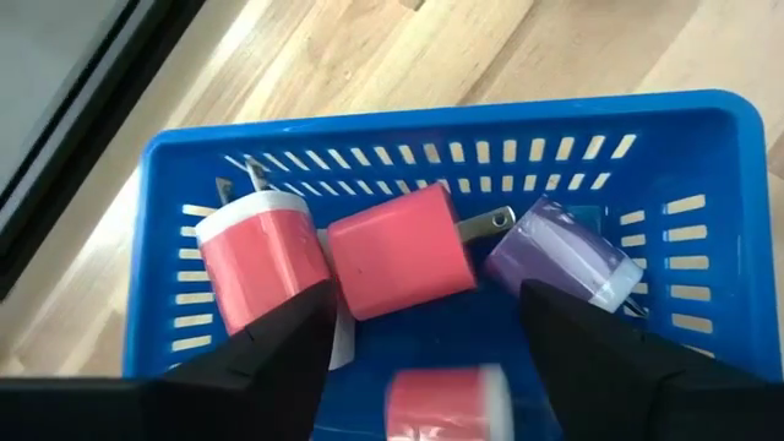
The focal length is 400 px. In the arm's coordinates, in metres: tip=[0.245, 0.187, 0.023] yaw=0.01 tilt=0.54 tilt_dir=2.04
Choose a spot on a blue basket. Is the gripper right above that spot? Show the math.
Blue basket: pixel (686, 146)
Where the gripper would land: (434, 293)
Offset right in the picture ≈ 0.061 m
Offset up in the picture ≈ 0.034 m
Picture right, in the arm's axes = (cos(yaw), sin(yaw)) = (cos(0.01), sin(0.01)) = (1.000, 0.010)
Picture up, in the arm's axes = (-sin(yaw), cos(yaw)) = (-0.010, 1.000)
Move = offset right * picture right + offset up * picture up = 0.061 * (1.000, 0.010) + 0.034 * (-0.010, 1.000) = (0.061, 0.035) m
Goal = tip + move = (0.245, 0.187) + (0.061, 0.035) = (0.306, 0.222) m
Distance to move = sqrt(0.061^2 + 0.035^2) = 0.070 m
Lined up (within 0.02 m)? 0.070 >= 0.02, so no
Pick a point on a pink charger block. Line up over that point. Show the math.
Pink charger block: pixel (398, 250)
Where the gripper would land: (434, 293)
Offset right in the picture ≈ -0.011 m
Offset up in the picture ≈ 0.012 m
Picture right, in the arm's axes = (cos(yaw), sin(yaw)) = (cos(0.01), sin(0.01)) = (1.000, 0.010)
Picture up, in the arm's axes = (-sin(yaw), cos(yaw)) = (-0.010, 1.000)
Move = offset right * picture right + offset up * picture up = -0.011 * (1.000, 0.010) + 0.012 * (-0.010, 1.000) = (-0.011, 0.012) m
Goal = tip + move = (0.245, 0.187) + (-0.011, 0.012) = (0.234, 0.199) m
Distance to move = sqrt((-0.011)^2 + 0.012^2) = 0.016 m
Lined up before the move (within 0.02 m)? 0.016 < 0.02, so yes
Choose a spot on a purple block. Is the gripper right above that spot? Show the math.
Purple block: pixel (564, 256)
Where the gripper would land: (434, 293)
Offset right in the picture ≈ 0.035 m
Offset up in the picture ≈ 0.011 m
Picture right, in the arm's axes = (cos(yaw), sin(yaw)) = (cos(0.01), sin(0.01)) = (1.000, 0.010)
Picture up, in the arm's axes = (-sin(yaw), cos(yaw)) = (-0.010, 1.000)
Move = offset right * picture right + offset up * picture up = 0.035 * (1.000, 0.010) + 0.011 * (-0.010, 1.000) = (0.035, 0.011) m
Goal = tip + move = (0.245, 0.187) + (0.035, 0.011) = (0.280, 0.198) m
Distance to move = sqrt(0.035^2 + 0.011^2) = 0.037 m
Lined up (within 0.02 m)? 0.037 >= 0.02, so no
